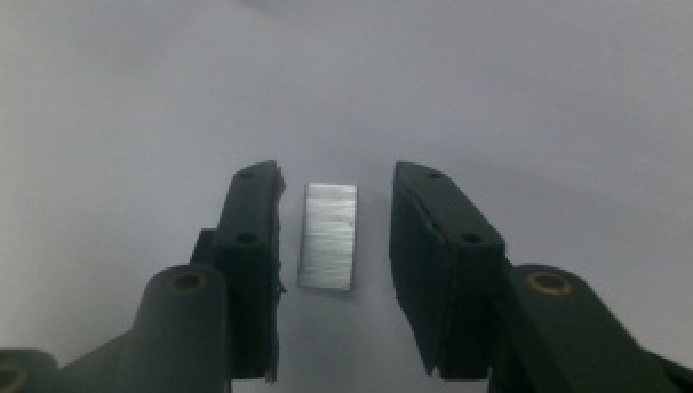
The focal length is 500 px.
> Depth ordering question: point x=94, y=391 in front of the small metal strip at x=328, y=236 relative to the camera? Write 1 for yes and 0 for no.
1
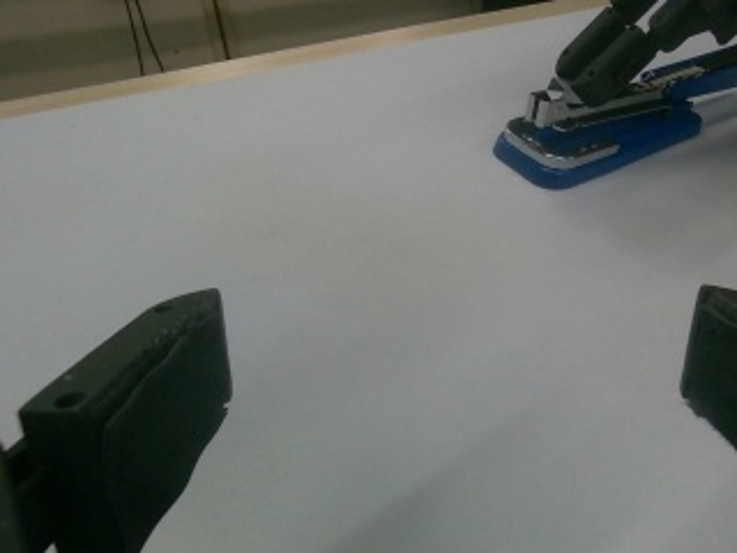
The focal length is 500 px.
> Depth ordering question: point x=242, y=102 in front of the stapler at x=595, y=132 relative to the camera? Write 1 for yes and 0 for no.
0
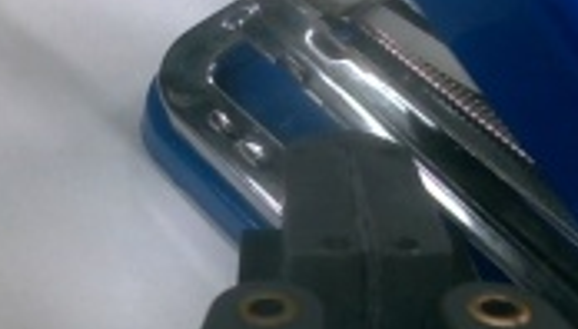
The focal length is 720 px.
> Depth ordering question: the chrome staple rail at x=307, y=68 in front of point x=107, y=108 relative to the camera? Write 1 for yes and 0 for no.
1
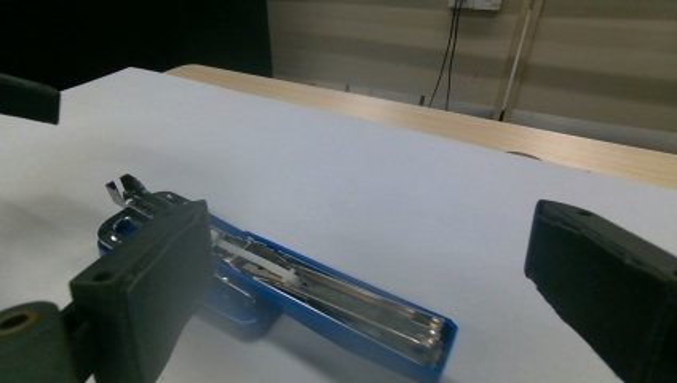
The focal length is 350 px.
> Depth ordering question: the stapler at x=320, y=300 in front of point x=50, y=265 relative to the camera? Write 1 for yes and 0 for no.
1
